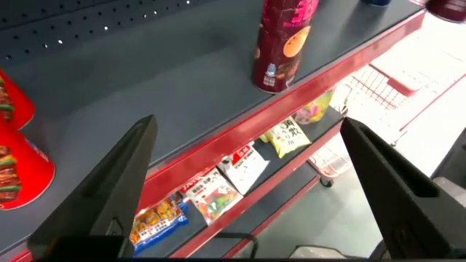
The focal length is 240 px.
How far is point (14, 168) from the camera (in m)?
0.22
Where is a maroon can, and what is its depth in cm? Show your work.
Pixel: (281, 44)
Edge pixels: (257, 39), (302, 47)
Size in pixels = √((302 - 257)² + (47 - 39)²) = 46 px
Actual size ≈ 6.2 cm
Depth = focal length · actual size / size in pixels = 240 · 6.2 / 46 = 32.3 cm
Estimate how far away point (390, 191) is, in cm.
9.0
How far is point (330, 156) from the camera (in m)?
1.28
